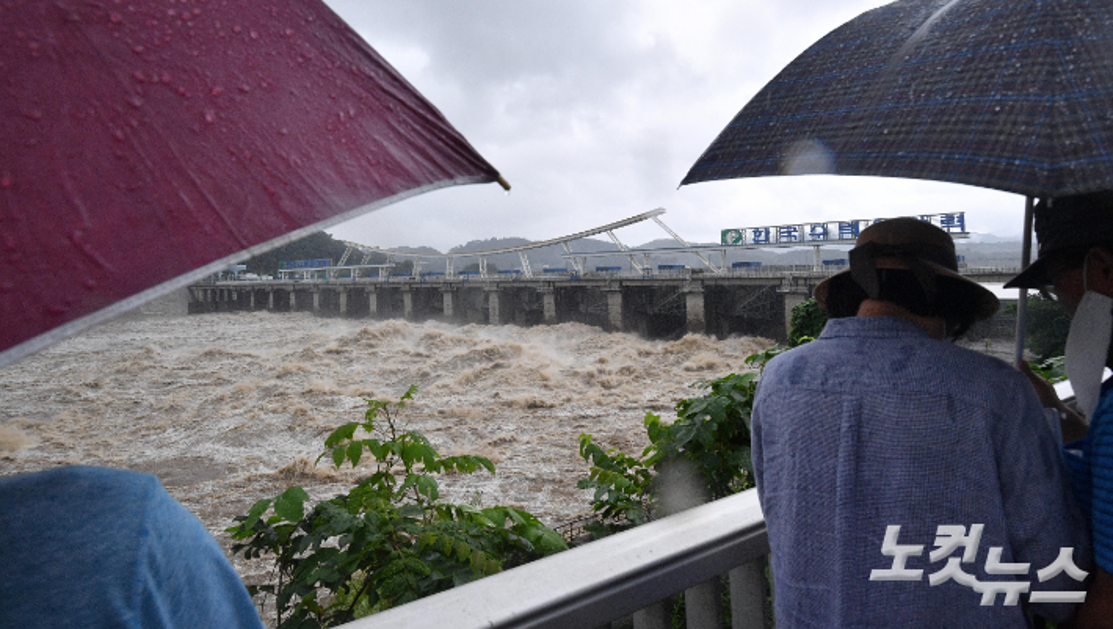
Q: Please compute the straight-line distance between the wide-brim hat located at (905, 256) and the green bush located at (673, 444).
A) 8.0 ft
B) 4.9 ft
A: B) 4.9 ft
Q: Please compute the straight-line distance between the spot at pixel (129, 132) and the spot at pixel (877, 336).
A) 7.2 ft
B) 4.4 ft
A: B) 4.4 ft
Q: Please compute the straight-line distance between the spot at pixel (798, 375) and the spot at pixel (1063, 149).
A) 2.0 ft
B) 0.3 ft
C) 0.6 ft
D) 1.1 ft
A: A) 2.0 ft
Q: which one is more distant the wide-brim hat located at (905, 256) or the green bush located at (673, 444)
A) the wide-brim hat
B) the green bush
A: B) the green bush
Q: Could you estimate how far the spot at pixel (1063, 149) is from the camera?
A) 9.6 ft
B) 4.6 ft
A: B) 4.6 ft
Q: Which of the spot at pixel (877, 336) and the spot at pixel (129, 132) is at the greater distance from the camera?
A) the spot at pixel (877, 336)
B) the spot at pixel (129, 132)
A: A) the spot at pixel (877, 336)
